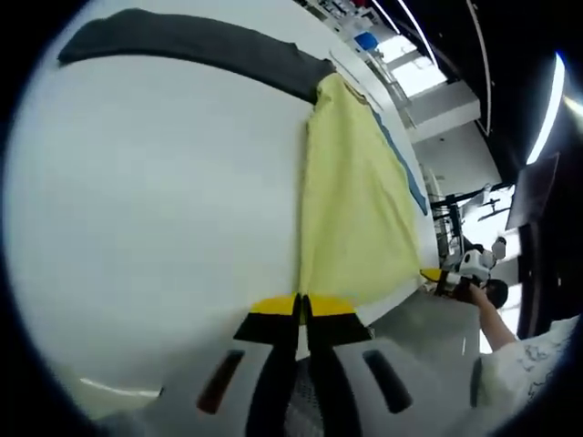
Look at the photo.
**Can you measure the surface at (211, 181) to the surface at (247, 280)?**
6.3 cm.

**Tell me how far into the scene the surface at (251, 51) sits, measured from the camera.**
16.1 cm.

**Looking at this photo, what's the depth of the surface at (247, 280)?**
10.6 cm.

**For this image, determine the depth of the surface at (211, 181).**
10.6 cm.

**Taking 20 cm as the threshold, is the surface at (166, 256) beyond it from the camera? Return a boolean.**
False

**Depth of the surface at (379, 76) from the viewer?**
233.7 cm.

